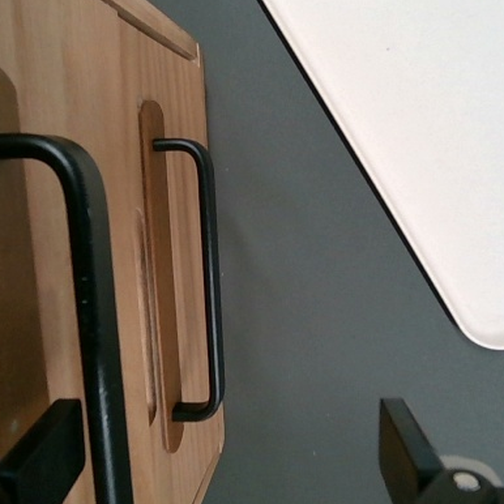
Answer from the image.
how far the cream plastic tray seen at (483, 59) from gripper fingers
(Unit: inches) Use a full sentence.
The straight-line distance between the gripper tips and the cream plastic tray seen at (483, 59) is 12.8 inches.
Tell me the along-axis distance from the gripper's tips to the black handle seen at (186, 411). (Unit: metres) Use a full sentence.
In the gripper's forward direction, the gap from the tips to the black handle seen at (186, 411) measures 0.138 metres.
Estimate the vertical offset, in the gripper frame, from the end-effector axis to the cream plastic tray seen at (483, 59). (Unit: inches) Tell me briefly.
It's 6.0 inches up.
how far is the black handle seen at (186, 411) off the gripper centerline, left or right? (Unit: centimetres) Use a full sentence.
The left-right offset of the black handle seen at (186, 411) with respect to the end effector is 3.4 centimetres left.
